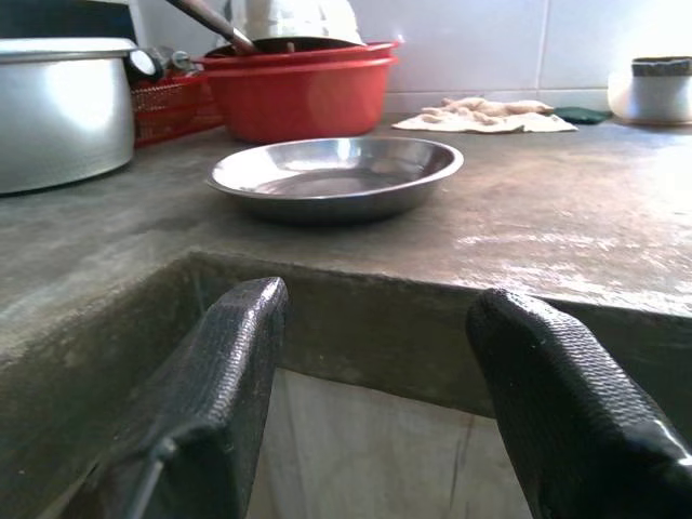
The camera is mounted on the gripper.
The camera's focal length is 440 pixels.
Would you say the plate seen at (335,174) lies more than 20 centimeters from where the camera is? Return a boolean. true
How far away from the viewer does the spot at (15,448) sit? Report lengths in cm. roughly 18.2 centimeters
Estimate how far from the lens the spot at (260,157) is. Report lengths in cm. roughly 37.0 centimeters
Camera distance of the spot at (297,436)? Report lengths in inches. roughly 13.6 inches
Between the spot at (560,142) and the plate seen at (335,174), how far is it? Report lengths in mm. roughly 275 millimeters
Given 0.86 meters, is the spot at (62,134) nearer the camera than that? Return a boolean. true
